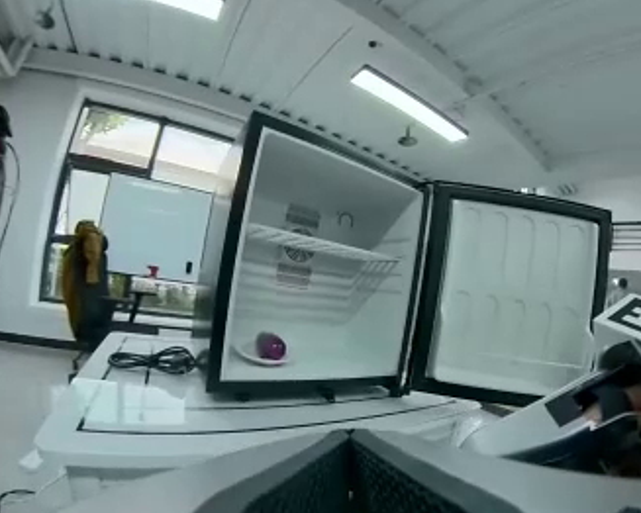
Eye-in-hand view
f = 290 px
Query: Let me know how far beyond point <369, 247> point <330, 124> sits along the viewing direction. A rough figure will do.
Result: ~2.7 m
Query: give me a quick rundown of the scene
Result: A small fridge with its door wide open sits on a white table in a bright room. There's a white wire shelf inside it and a purple item on a white plate at the bottom. Behind it are a window, a whiteboard and a chair with a jacket draped over it.
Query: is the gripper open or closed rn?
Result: It looks closed, with the two fingers meeting at the bottom of the view.
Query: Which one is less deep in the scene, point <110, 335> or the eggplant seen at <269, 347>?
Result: the eggplant seen at <269, 347>
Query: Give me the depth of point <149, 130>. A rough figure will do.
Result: ~3.1 m
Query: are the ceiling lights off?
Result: No, they're on.
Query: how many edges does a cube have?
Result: 12 edges
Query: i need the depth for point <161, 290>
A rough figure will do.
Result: ~2.8 m
